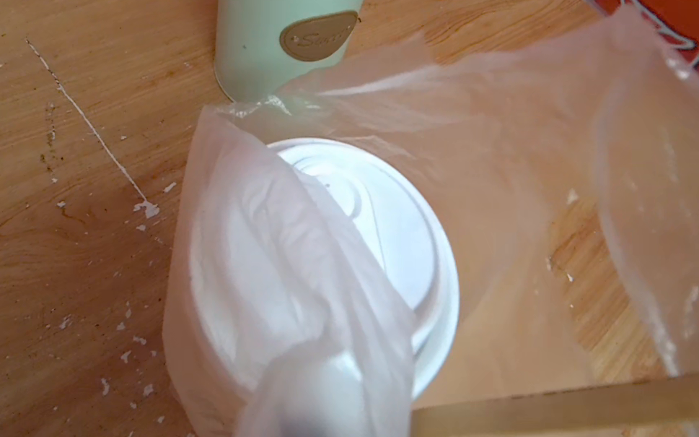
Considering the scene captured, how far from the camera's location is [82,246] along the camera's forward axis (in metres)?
0.30

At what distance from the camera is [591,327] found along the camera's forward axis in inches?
15.37

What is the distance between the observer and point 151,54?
37.7 cm

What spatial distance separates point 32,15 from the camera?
0.36 metres

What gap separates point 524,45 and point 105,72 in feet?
1.35

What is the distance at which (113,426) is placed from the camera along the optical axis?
0.27m

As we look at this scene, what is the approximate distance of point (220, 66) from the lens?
37.0 centimetres

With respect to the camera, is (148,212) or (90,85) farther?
(90,85)

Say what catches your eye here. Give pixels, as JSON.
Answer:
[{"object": "film", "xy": [492, 137]}]

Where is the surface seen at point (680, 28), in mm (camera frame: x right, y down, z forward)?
(373, -206, 584)

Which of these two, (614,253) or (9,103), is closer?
(9,103)

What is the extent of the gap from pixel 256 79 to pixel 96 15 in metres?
0.16

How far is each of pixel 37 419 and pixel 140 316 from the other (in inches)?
2.80

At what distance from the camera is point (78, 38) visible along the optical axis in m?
0.36

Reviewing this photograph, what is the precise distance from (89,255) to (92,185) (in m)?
0.05

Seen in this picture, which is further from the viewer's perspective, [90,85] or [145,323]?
[90,85]

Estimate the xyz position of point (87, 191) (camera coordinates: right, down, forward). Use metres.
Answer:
(-0.181, -0.018, 0.315)

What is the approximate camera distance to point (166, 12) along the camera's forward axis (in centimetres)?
40.0
